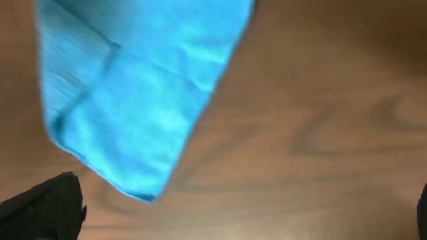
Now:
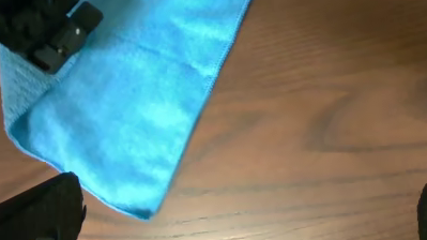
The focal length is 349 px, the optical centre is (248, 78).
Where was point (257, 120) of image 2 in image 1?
[251, 131]
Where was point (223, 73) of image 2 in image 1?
[220, 91]
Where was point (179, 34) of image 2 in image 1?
[184, 57]
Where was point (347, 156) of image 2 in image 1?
[324, 160]
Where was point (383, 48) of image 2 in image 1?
[353, 73]
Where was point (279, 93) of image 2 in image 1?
[269, 109]
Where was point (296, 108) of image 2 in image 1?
[283, 121]
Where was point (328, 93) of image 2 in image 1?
[308, 109]
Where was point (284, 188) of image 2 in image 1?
[272, 186]
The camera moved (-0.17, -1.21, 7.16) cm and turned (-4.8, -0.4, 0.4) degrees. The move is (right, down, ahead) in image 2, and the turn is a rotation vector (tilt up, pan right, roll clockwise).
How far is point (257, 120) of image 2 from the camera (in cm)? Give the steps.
In image 1: (251, 131)
Lens distortion: small
Corrected for the turn = (251, 131) rotated by (4.8, 0.4, -0.4) degrees = (254, 101)
Parallax in y = 101 - 120 = -19 px
Pixels from centre = 101 - 78 = 23 px
Depth = (focal length · move down - pixels from centre · move ahead) / parallax = (349 · (-1.21) - 23 · 7.16) / (-19) = (-422.29 - 164.68) / (-19) = -586.97 / (-19) = 30.9 cm
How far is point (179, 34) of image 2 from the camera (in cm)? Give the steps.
In image 1: (184, 57)
Lens distortion: small
Corrected for the turn = (184, 57) rotated by (4.8, 0.4, -0.4) degrees = (186, 28)
Parallax in x = 186 - 179 = 7 px, too small to triangulate
Depth by eye ≈ 33.9 cm
